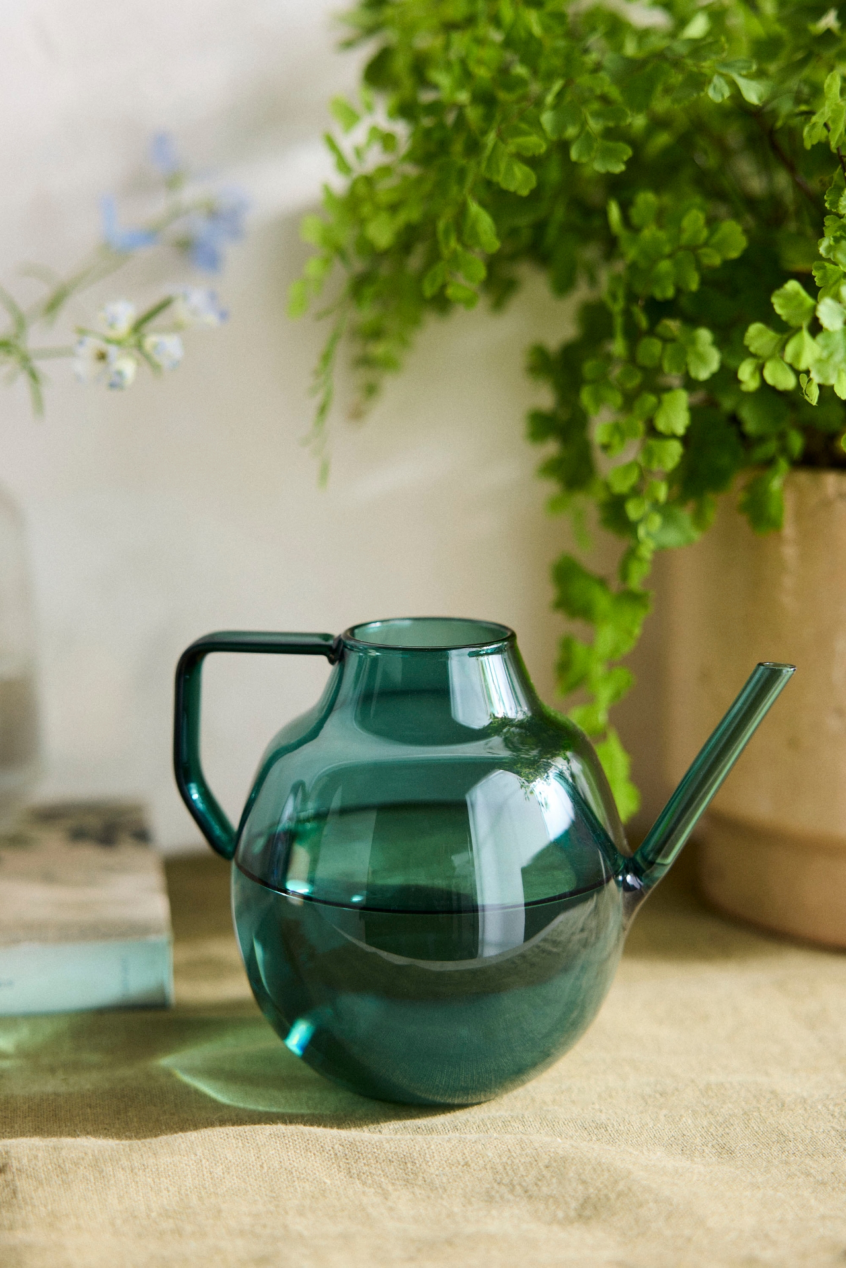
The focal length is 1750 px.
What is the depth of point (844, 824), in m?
0.66
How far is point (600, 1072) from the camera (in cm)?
59.1
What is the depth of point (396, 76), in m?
0.69
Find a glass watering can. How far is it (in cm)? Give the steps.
Location: (433, 856)
Edges: (387, 623), (484, 1099)
Size in pixels = sqrt((484 - 387)**2 + (1099 - 623)**2) = 486 px
Physical size ~ 14.8 cm
Depth = focal length * physical size / size in pixels = 1750 * 14.8 / 486 = 53.3 cm
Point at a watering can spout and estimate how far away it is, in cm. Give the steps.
Location: (706, 776)
Edges: (630, 891), (778, 665)
Size in pixels = sqrt((778 - 630)**2 + (891 - 665)**2) = 270 px
Physical size ~ 8.5 cm
Depth = focal length * physical size / size in pixels = 1750 * 8.5 / 270 = 55.1 cm
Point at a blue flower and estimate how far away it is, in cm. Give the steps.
Location: (216, 230)
Edges: (195, 265), (240, 190)
Size in pixels = sqrt((240 - 195)**2 + (265 - 190)**2) = 87 px
Physical size ~ 3.6 cm
Depth = focal length * physical size / size in pixels = 1750 * 3.6 / 87 = 72.4 cm
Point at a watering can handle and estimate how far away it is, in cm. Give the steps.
Location: (189, 719)
Edges: (189, 808), (252, 633)
Size in pixels = sqrt((252 - 189)**2 + (808 - 633)**2) = 186 px
Physical size ~ 6.2 cm
Depth = focal length * physical size / size in pixels = 1750 * 6.2 / 186 = 58.3 cm
